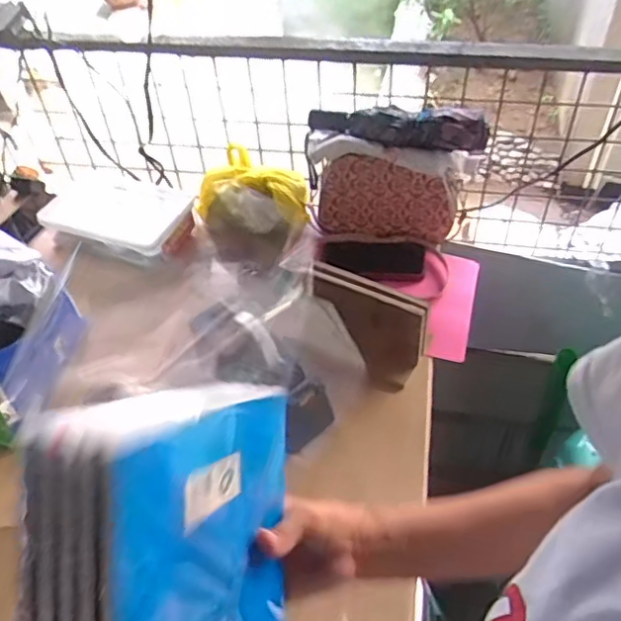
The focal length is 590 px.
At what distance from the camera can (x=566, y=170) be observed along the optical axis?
3.365 ft

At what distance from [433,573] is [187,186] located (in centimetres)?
93.5

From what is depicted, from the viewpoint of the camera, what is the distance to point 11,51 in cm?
101.8

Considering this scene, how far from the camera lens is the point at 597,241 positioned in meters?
1.128

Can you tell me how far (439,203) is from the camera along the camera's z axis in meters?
0.974

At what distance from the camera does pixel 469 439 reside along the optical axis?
1491mm

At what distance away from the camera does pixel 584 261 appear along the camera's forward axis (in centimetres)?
113.2

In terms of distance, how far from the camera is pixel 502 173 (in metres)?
1.049

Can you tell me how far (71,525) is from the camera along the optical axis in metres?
0.262

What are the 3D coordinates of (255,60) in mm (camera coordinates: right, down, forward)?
(-91, -414, 978)

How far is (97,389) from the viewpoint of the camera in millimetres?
826

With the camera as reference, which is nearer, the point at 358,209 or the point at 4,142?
the point at 358,209

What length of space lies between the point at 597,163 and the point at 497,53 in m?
0.277

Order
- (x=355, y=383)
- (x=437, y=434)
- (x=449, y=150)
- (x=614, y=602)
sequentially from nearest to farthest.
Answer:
(x=614, y=602)
(x=355, y=383)
(x=449, y=150)
(x=437, y=434)

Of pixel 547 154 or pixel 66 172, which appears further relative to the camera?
pixel 66 172

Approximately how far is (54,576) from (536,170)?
993 millimetres

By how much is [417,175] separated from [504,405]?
702mm

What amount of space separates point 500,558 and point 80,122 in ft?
3.413

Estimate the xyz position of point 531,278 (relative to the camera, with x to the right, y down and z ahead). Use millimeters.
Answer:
(435, -63, 1163)

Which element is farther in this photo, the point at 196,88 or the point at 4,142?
the point at 4,142

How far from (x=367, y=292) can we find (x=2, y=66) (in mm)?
798

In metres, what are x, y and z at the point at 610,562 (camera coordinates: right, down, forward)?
(0.132, 0.111, 0.261)

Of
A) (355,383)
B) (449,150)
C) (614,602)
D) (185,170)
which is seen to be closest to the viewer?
(614,602)
